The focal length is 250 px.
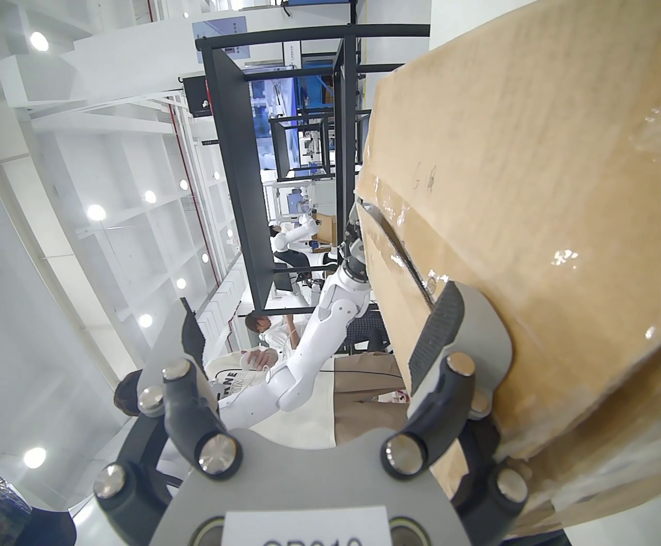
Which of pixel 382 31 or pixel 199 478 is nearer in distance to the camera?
pixel 199 478

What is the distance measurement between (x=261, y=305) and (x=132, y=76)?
3.907 metres

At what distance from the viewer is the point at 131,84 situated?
9.618ft

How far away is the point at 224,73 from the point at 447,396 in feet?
2.712

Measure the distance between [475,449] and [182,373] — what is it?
0.293 ft

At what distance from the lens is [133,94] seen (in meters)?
3.014

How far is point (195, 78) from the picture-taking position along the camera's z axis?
2.888 metres

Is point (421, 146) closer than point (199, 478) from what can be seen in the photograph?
No

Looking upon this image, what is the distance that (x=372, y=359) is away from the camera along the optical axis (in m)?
1.023

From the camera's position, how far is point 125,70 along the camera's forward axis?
2.824 meters

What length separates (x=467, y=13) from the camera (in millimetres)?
332

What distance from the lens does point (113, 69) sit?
280.8 cm

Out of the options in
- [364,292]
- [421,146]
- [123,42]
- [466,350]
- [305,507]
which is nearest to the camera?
[305,507]

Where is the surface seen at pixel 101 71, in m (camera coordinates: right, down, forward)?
(-2.734, -2.506, 2.800)

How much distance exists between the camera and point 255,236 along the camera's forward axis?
0.815 meters

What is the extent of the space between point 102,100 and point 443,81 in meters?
4.620

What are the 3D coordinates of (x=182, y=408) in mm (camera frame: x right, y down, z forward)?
(-36, 35, 64)

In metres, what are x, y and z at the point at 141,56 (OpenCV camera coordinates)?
(-2.166, -2.600, 2.747)

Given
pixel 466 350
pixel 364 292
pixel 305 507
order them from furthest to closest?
pixel 364 292, pixel 466 350, pixel 305 507

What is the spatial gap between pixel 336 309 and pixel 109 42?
433.9 cm

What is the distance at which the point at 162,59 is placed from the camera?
2.777 meters

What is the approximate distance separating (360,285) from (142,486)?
447 millimetres

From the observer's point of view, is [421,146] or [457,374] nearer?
[457,374]
